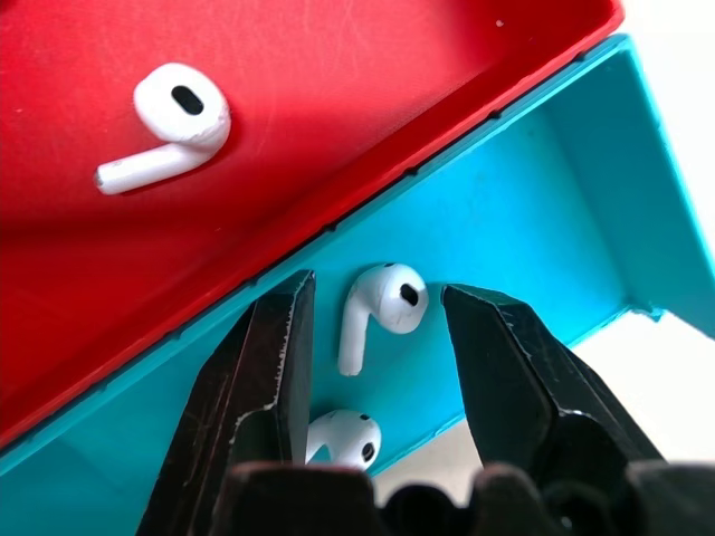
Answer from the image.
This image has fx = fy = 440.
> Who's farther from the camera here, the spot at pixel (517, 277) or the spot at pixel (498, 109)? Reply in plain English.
The spot at pixel (517, 277) is more distant.
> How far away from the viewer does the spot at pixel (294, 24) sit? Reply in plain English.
The spot at pixel (294, 24) sits about 9.6 cm away.
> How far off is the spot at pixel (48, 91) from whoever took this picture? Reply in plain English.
Around 9.3 cm.
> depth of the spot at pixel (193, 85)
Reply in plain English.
About 8.7 cm from the camera.
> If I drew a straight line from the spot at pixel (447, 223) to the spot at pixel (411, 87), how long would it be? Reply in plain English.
Looks like 3.4 cm.
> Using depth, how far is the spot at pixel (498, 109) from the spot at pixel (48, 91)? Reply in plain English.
Somewhere around 9.3 cm.
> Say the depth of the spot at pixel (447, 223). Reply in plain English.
Depth: 11.1 cm.
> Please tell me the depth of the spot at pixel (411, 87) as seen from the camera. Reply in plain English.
10.5 cm.
